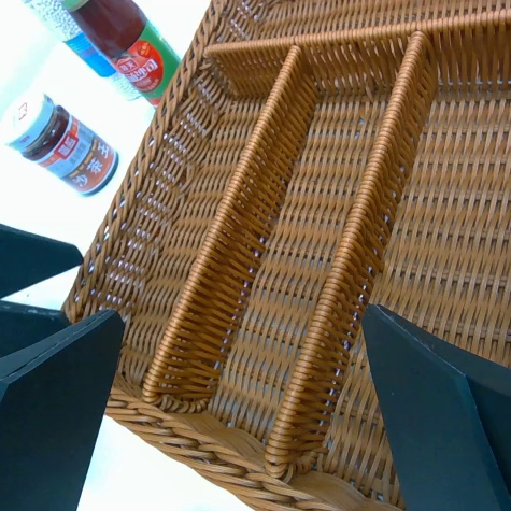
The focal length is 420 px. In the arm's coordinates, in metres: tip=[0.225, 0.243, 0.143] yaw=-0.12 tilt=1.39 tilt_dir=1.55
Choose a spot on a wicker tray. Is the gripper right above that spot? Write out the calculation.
Wicker tray: at (343, 156)
Where the gripper would land: (313, 360)
Gap right in the picture ≈ 0.018 m
Gap up in the picture ≈ 0.153 m
Picture right, in the arm's axes = (cos(yaw), sin(yaw)) = (cos(-0.12), sin(-0.12)) = (0.993, -0.120)
Picture up, in the arm's axes = (-sin(yaw), cos(yaw)) = (0.120, 0.993)
Move = gap right × picture right + gap up × picture up = 0.018 × (0.993, -0.120) + 0.153 × (0.120, 0.993) = (0.036, 0.150) m
Goal = tip + move = (0.225, 0.243) + (0.036, 0.150) = (0.261, 0.393) m
Length of the move = √(0.036² + 0.150²) = 0.154 m
Lined up (within 0.02 m)? 0.154 ≥ 0.02, so no
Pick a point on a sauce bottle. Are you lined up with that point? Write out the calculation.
Sauce bottle: at (116, 26)
Where the gripper would land: (313, 360)
Gap right in the picture ≈ -0.126 m
Gap up in the picture ≈ 0.279 m
Picture right, in the arm's axes = (cos(yaw), sin(yaw)) = (cos(-0.12), sin(-0.12)) = (0.993, -0.120)
Picture up, in the arm's axes = (-sin(yaw), cos(yaw)) = (0.120, 0.993)
Move = gap right × picture right + gap up × picture up = -0.126 × (0.993, -0.120) + 0.279 × (0.120, 0.993) = (-0.092, 0.292) m
Goal = tip + move = (0.225, 0.243) + (-0.092, 0.292) = (0.133, 0.535) m
Length of the move = √((-0.092)² + 0.292²) = 0.306 m
Lined up (within 0.02 m)? 0.306 ≥ 0.02, so no
